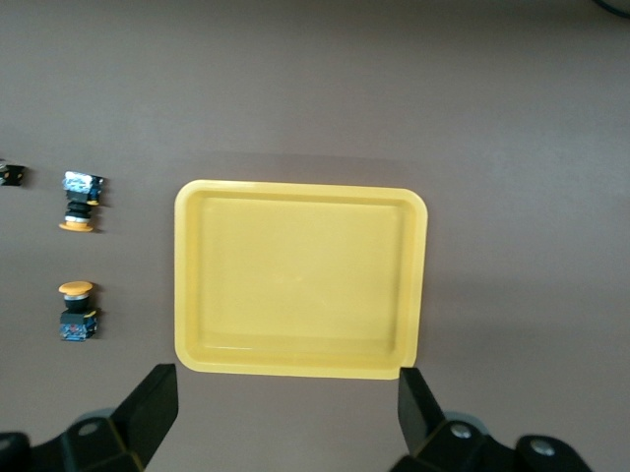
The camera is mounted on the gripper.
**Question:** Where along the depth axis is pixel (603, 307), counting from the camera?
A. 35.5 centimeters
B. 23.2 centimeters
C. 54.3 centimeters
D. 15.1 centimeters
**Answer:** C

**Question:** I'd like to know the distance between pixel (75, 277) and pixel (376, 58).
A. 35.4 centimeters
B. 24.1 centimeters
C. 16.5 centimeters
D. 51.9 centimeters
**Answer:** D

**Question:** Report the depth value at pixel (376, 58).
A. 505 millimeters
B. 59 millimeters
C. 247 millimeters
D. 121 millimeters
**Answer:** A

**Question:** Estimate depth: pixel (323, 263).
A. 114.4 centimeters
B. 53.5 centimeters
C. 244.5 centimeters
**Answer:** B

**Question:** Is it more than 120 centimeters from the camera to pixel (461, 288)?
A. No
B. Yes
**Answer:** A

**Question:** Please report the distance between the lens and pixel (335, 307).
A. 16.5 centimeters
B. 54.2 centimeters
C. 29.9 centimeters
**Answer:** B

